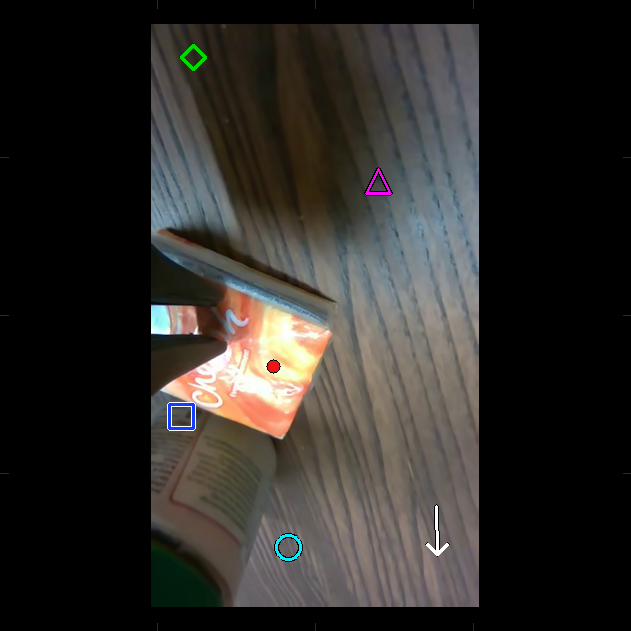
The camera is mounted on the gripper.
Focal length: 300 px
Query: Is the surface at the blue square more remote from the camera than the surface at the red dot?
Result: Yes
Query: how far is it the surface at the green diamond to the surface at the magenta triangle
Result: About 6.9 centimetres apart.
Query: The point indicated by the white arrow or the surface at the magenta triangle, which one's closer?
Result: The surface at the magenta triangle, by the look of it.
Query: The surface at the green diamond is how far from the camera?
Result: The depth is 9.1 centimetres.
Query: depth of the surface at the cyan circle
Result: Its depth is about 17.9 centimetres.
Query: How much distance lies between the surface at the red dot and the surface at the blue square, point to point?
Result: About 5.6 centimetres apart.
